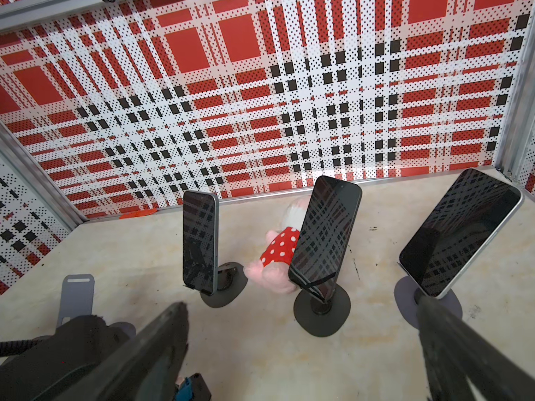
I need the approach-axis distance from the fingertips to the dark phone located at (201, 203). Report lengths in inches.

9.7 in or so.

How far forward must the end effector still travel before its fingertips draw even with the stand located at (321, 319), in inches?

Estimated 6.4 in.

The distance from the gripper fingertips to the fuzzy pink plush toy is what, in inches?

It's 10.0 in.

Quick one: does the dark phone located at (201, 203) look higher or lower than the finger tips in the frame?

In the frame, the dark phone located at (201, 203) appears higher than the finger tips.

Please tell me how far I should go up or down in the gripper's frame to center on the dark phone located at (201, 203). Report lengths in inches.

For the arm to point straight at the dark phone located at (201, 203), its up/down shift in gripper coordinates is 3.8 in down.

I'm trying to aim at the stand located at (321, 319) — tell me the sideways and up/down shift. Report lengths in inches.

Needs 1.2 in to the right and 9.1 in down to point at the stand located at (321, 319).

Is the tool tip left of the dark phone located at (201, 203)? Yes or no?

no

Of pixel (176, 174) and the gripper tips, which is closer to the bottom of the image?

The gripper tips are closer to the bottom edge than pixel (176, 174).

